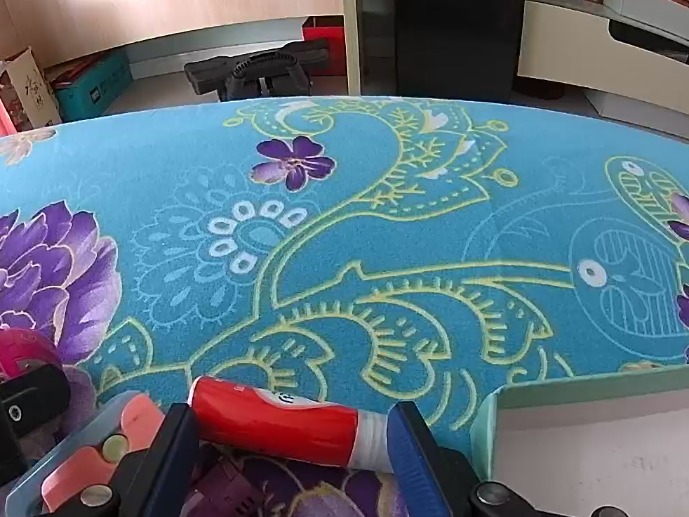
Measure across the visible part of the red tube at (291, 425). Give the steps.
True size ≈ 1.9 cm
Edges: (285, 457), (298, 397)
Size in pixels = √((298 − 285)² + (457 − 397)²) = 61 px
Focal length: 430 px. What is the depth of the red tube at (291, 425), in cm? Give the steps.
Distance from the camera = focal length × true size ÷ size in pixels = 430 × 1.9 ÷ 61 = 13.4 cm
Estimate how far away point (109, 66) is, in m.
1.303
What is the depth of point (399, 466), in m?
0.108
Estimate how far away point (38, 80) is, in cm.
105.2
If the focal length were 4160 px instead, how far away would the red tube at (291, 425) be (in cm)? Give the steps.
Distance from the camera = focal length × true size ÷ size in pixels = 4160 × 1.9 ÷ 61 = 129.6 cm
